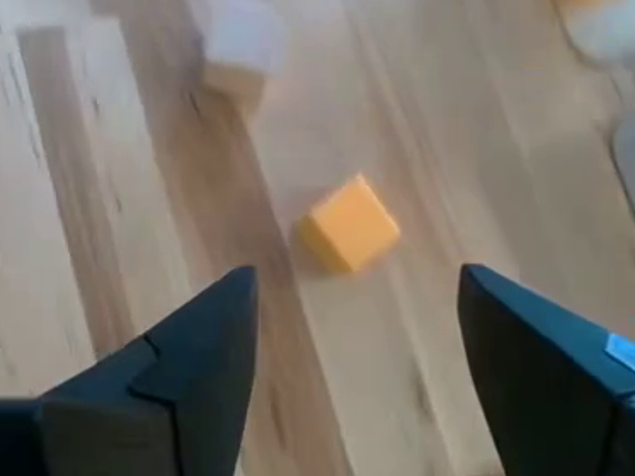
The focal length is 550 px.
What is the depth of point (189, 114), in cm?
25.5
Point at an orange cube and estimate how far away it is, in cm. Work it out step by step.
Pixel: (348, 232)
Opposite edges: (317, 255), (382, 206)
Size in pixels = sqrt((382 - 317)**2 + (255 - 206)**2) = 81 px
Real size ~ 3.7 cm
Distance = focal length * real size / size in pixels = 550 * 3.7 / 81 = 25.1 cm
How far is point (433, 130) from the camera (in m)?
0.286
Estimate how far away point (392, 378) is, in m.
0.254
